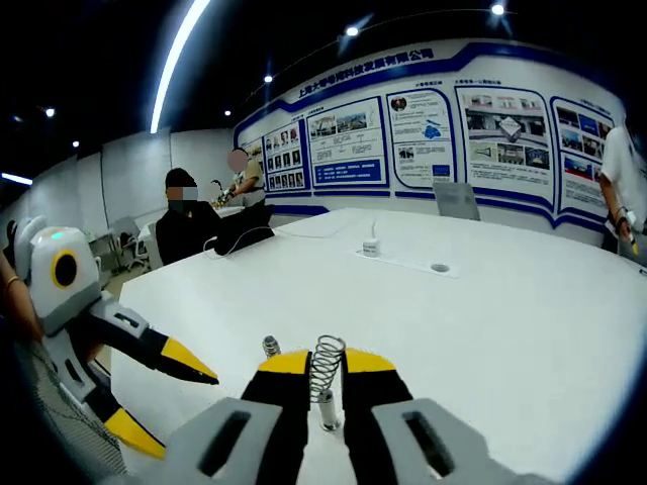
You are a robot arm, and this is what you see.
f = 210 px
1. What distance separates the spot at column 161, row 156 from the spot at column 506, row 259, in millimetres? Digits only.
5094
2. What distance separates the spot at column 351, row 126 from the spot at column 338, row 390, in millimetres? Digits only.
2658
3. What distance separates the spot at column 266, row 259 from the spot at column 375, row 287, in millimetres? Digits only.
316
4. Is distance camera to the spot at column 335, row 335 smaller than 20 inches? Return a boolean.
True
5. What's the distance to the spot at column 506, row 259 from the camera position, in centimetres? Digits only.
40.2
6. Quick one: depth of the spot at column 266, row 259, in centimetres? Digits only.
55.9
